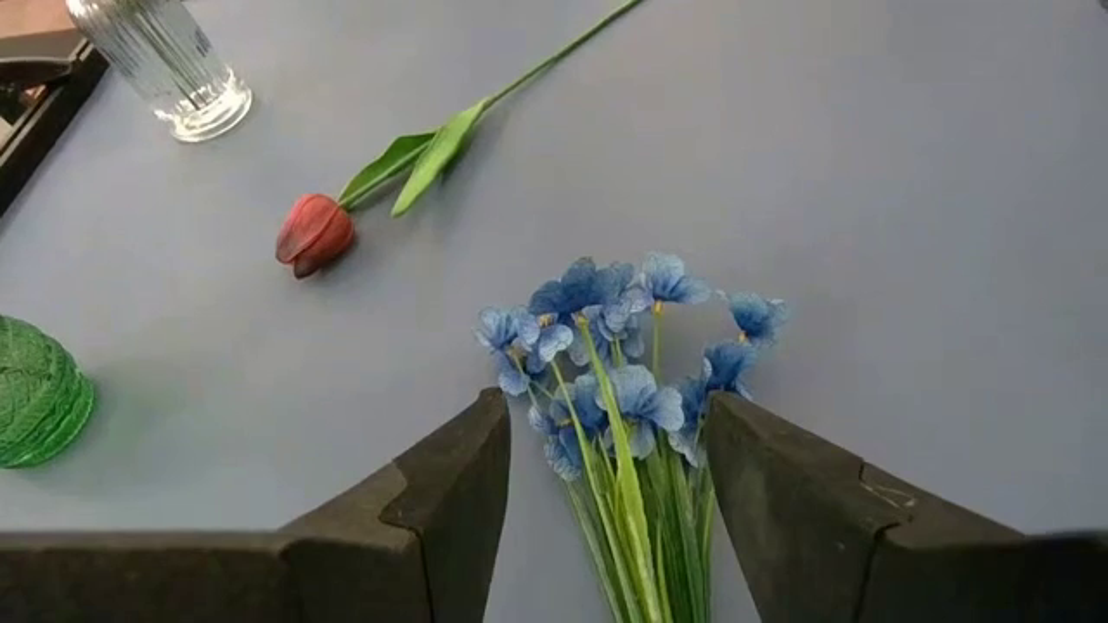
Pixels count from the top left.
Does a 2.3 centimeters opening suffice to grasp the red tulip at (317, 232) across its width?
no
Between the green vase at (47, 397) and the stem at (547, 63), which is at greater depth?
the stem
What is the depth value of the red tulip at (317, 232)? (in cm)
29.7 centimeters
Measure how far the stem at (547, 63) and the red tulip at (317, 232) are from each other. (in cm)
19.2 centimeters
